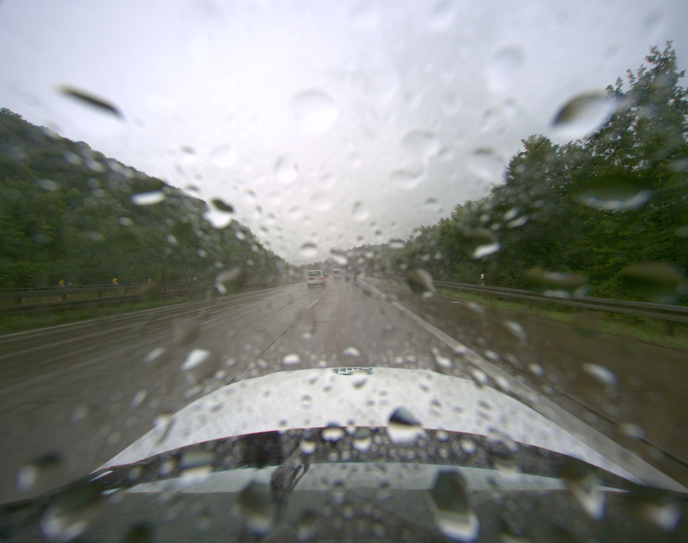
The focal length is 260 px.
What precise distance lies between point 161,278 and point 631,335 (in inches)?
2313

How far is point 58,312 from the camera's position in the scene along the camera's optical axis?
30.6 feet

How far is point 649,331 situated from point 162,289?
64.7ft

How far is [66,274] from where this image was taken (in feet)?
102

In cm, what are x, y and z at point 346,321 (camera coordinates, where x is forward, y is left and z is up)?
(823, 7, -162)

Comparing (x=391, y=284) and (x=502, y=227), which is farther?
(x=391, y=284)

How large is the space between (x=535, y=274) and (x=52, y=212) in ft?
168

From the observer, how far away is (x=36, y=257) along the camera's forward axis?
2993 centimetres

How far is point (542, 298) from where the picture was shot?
864 cm

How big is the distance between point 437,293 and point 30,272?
4182 cm

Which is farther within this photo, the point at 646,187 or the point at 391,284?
the point at 391,284

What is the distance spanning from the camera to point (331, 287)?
27519mm

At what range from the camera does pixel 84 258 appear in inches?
1331

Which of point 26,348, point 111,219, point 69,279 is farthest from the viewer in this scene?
point 111,219

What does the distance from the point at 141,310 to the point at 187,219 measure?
188 feet

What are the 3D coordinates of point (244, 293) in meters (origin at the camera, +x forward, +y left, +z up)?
(24.66, 10.01, -2.20)

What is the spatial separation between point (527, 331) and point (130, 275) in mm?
51846

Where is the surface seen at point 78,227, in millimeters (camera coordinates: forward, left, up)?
(45110, 47323, 7395)

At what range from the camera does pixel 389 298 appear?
14842mm

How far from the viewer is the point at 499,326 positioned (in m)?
6.96

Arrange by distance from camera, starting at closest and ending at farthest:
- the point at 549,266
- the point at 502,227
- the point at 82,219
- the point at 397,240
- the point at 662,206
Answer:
the point at 662,206 < the point at 549,266 < the point at 502,227 < the point at 82,219 < the point at 397,240

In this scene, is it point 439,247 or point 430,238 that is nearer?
point 439,247

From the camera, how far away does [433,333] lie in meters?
6.44
